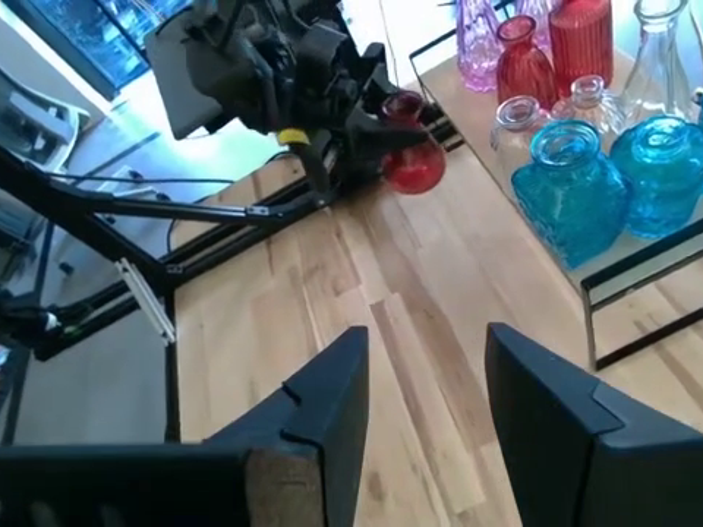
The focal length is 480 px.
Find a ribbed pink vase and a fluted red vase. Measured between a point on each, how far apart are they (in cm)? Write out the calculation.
Ribbed pink vase: pixel (479, 46), depth ≈ 54.5 cm
Fluted red vase: pixel (576, 27), depth ≈ 44.7 cm
Offset in the image plane ≈ 7.6 cm
Depth offset = 54.5 − 44.7 = 9.8 cm
Distance = √(offset in the image plane² + depth offset²) = √(7.6² + 9.8²) = 12.4 cm
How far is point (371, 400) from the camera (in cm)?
58.0
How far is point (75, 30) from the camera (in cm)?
313.0
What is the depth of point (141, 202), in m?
0.693
